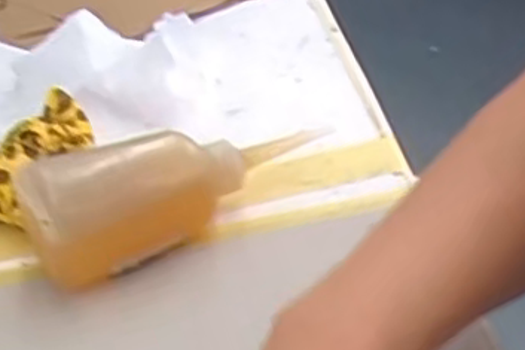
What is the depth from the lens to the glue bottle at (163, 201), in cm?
46.4
